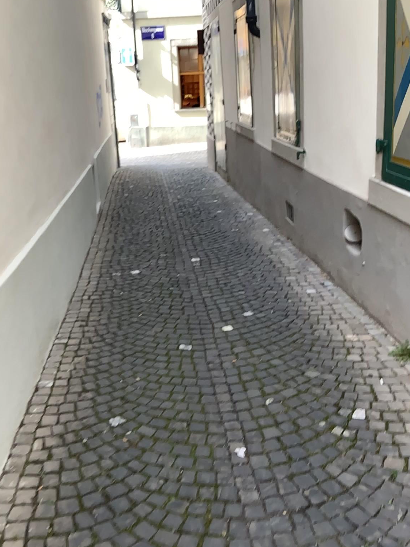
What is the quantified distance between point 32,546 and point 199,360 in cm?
156

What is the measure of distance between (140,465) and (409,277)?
180cm

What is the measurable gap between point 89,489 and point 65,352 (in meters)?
1.29

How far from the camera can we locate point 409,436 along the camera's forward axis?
8.44 feet

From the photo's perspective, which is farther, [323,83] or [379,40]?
[323,83]

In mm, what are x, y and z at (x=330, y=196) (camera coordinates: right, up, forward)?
(995, 607, 4531)

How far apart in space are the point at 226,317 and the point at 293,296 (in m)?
0.64

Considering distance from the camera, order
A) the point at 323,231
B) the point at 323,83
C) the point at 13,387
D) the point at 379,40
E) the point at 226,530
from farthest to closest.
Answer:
the point at 323,231
the point at 323,83
the point at 379,40
the point at 13,387
the point at 226,530

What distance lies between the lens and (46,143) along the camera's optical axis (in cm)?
382

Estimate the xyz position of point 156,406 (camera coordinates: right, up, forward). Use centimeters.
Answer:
(-25, -67, 293)

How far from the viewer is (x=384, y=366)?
3174 millimetres

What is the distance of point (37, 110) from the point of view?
3.61 meters

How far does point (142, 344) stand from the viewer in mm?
3650

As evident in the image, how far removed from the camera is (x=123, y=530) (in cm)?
212

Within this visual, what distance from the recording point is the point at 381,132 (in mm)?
3230

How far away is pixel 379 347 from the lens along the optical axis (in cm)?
339

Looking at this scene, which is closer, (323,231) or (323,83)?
(323,83)

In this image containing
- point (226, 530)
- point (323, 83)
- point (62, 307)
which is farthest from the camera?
point (323, 83)

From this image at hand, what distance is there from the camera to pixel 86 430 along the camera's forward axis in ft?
8.88

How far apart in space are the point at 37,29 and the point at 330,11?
207 centimetres

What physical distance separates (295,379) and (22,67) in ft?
7.61

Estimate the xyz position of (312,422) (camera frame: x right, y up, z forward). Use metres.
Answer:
(0.50, -0.70, 2.74)

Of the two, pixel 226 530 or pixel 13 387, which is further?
pixel 13 387
